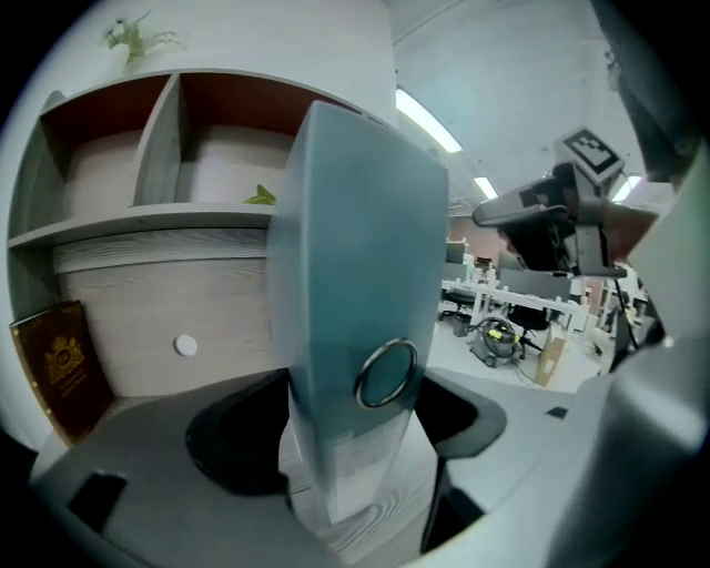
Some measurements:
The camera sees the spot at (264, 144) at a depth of 252 mm.
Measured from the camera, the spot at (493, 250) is 3622 mm away.
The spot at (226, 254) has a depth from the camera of 261 mm.
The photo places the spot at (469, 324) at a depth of 1945 mm.
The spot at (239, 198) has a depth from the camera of 254 mm.
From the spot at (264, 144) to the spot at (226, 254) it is 232 mm.
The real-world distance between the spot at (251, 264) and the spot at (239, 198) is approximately 129 mm.
